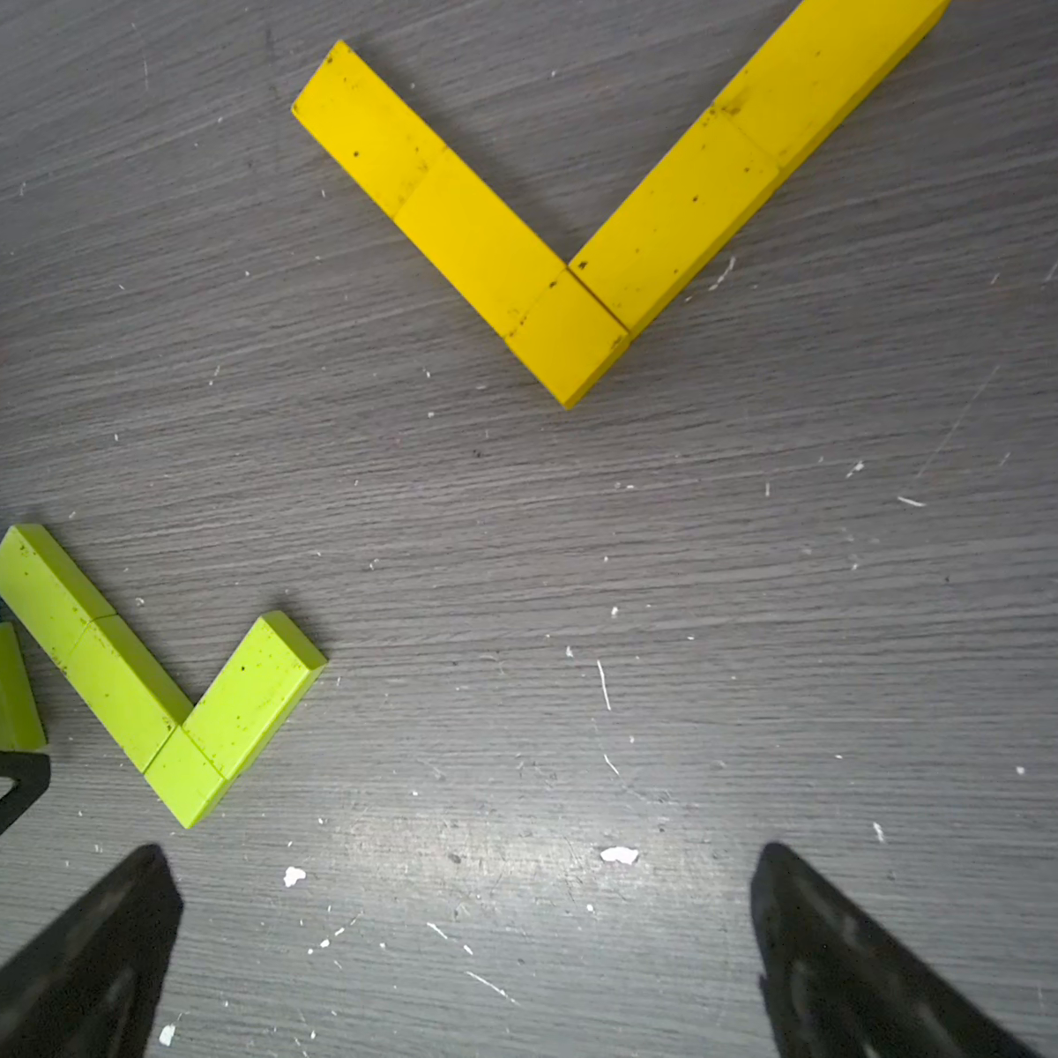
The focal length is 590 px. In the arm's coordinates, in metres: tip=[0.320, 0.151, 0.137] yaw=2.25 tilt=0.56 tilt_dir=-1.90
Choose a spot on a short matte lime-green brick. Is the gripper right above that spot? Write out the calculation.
Short matte lime-green brick: pixel (52, 597)
Where the gripper would land: (590, 685)
Gap right in the image ≈ -0.239 m
Gap up in the image ≈ 0.023 m
Image right, in the arm's axes = (cos(yaw), sin(yaw)) = (cos(2.25), sin(2.25)) = (-0.628, 0.778)
Image up, in the arm's axes = (-sin(yaw), cos(yaw)) = (-0.778, -0.628)
Move = gap right · image right + gap up · image up = -0.239 · (-0.628, 0.778) + 0.023 · (-0.778, -0.628) = (0.132, -0.200) m
Target = tip + move = (0.320, 0.151) + (0.132, -0.200) = (0.452, -0.049) m
Length of the move = √(0.132² + (-0.200)²) = 0.240 m
Lined up (within 0.02 m)? 0.240 ≥ 0.02, so no
